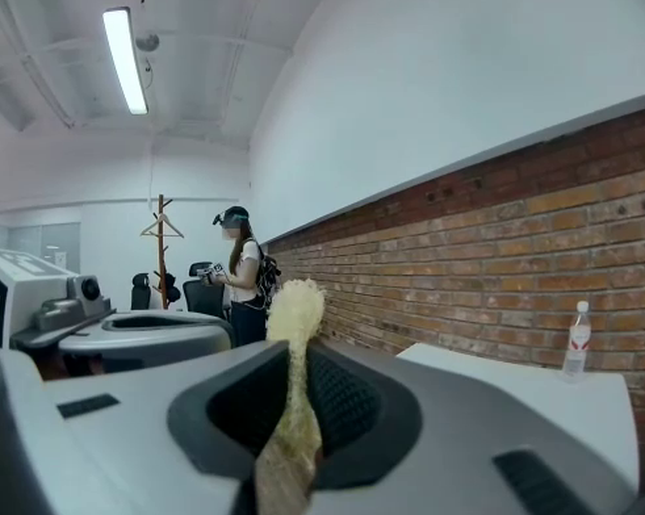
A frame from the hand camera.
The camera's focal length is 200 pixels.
pixel (162, 117) depth value = 1.86 m
pixel (301, 196) depth value = 1.42 m
pixel (159, 180) depth value = 2.12 m
